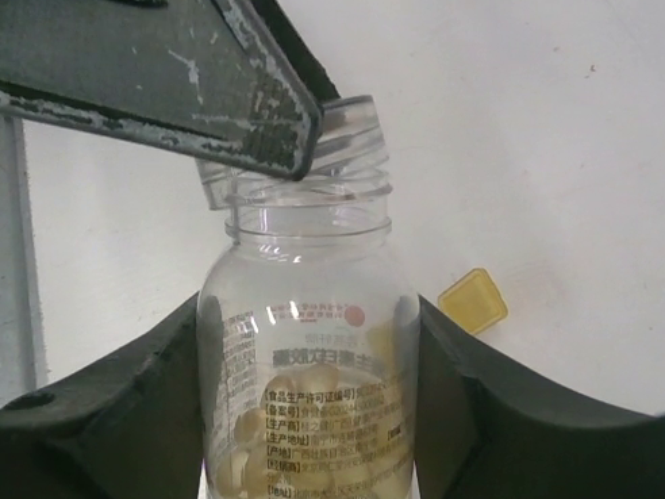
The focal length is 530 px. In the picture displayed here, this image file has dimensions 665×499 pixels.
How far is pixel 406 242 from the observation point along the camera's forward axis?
1.092 feet

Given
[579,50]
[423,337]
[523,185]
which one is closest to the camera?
[423,337]

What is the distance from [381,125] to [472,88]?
68 millimetres

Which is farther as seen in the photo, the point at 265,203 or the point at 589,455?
the point at 265,203

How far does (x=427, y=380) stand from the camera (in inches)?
4.43

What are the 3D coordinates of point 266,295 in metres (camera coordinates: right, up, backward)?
(-0.013, -0.009, -0.107)

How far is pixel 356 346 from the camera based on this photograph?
106mm

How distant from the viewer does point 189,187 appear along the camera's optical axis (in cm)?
36.8

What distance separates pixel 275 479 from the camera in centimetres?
10.6

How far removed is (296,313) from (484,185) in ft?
0.85

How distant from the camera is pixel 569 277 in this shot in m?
0.31

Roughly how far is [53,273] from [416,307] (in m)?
0.32

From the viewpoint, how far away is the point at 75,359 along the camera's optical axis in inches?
13.27

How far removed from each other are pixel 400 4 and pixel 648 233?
0.777 ft

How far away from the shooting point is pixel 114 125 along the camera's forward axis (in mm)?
92

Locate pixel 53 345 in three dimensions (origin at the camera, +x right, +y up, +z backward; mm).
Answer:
(-186, -64, -343)

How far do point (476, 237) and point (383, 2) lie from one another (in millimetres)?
202

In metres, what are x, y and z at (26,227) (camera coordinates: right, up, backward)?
(-0.227, 0.016, -0.380)

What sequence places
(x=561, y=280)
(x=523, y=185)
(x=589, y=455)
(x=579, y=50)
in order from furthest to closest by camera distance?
(x=579, y=50), (x=523, y=185), (x=561, y=280), (x=589, y=455)

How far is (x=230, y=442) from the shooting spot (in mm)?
110

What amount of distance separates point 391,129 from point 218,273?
0.879 ft

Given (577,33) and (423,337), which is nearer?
(423,337)

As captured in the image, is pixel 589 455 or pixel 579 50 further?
pixel 579 50
